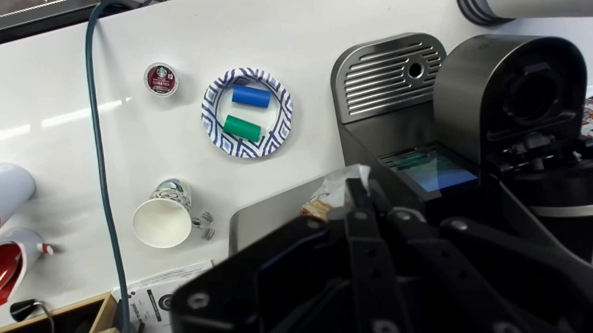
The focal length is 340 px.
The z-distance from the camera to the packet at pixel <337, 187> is 169 mm.
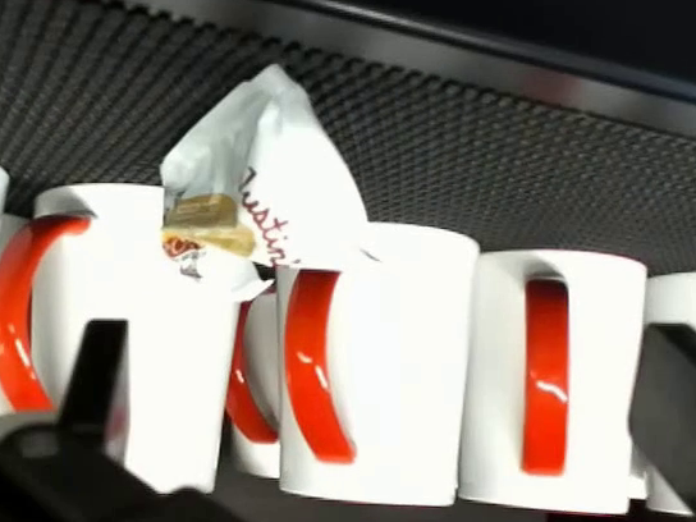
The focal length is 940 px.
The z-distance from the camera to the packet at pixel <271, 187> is 236 mm.
